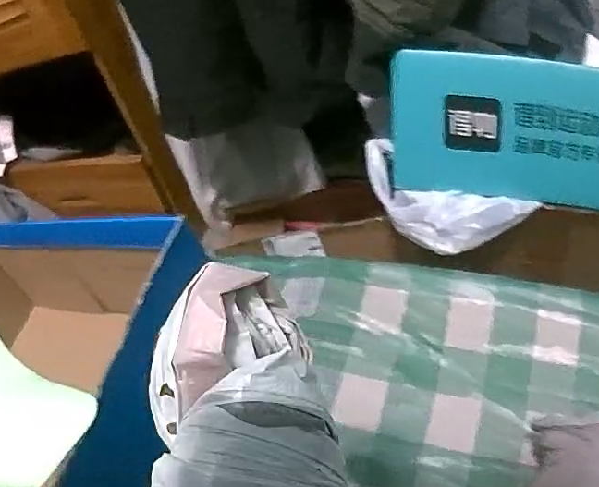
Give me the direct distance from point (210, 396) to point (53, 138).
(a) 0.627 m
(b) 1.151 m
b
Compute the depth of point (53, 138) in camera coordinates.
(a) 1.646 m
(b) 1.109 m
b
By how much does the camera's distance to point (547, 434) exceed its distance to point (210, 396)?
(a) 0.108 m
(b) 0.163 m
b
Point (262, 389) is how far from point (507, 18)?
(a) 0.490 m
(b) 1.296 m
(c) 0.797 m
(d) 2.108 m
a
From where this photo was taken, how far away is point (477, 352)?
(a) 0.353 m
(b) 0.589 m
a
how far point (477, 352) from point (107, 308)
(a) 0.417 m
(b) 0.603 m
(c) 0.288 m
c
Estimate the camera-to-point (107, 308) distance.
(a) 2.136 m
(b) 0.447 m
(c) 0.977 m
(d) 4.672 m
b
